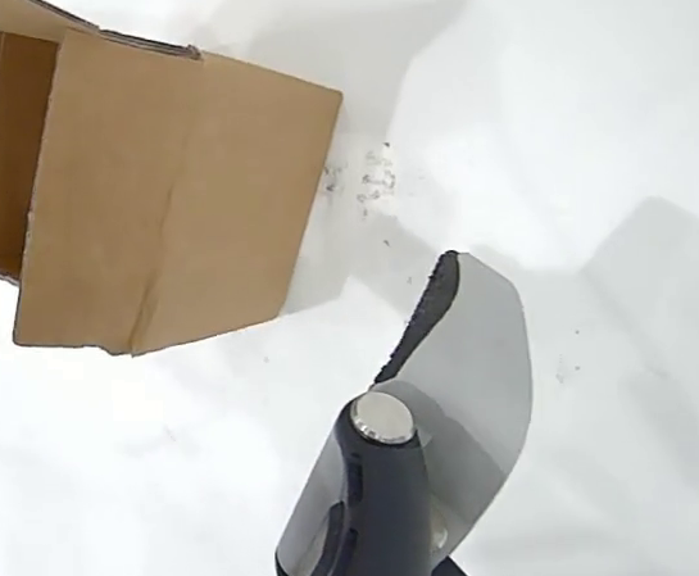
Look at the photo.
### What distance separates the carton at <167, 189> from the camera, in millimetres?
Approximately 150 mm.

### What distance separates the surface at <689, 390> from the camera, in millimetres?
Approximately 184 mm.

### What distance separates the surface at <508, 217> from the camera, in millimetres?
Approximately 193 mm.

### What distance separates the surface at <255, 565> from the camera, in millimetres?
Approximately 257 mm.

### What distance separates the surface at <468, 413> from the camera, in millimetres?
Approximately 92 mm.

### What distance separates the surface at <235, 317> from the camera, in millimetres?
Approximately 200 mm.

